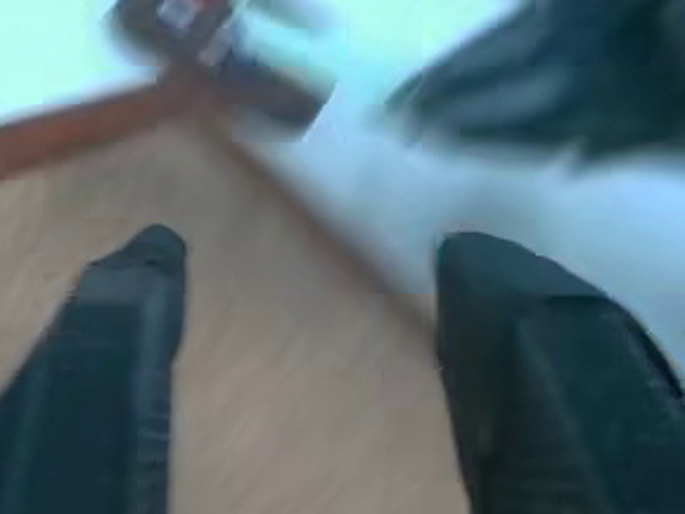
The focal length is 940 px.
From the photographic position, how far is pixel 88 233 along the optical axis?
231mm

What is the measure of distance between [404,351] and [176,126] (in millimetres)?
96

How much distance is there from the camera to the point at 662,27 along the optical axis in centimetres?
24.3

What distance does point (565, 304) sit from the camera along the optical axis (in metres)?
0.080

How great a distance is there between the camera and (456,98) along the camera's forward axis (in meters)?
0.257

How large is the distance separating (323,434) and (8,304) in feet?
0.259

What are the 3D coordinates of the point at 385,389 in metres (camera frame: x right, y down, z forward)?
(0.010, 0.034, 0.246)

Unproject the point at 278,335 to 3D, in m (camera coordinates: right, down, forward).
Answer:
(-0.017, 0.020, 0.241)

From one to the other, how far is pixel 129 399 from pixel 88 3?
283 millimetres

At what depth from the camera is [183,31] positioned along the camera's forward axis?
32.3cm

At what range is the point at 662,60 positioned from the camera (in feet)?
0.802

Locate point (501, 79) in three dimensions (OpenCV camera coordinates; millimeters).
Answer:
(41, -47, 249)

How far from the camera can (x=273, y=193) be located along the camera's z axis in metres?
0.284

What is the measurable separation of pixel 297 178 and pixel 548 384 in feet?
0.767

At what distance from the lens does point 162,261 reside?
0.277 feet

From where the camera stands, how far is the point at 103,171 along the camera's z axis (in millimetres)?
251
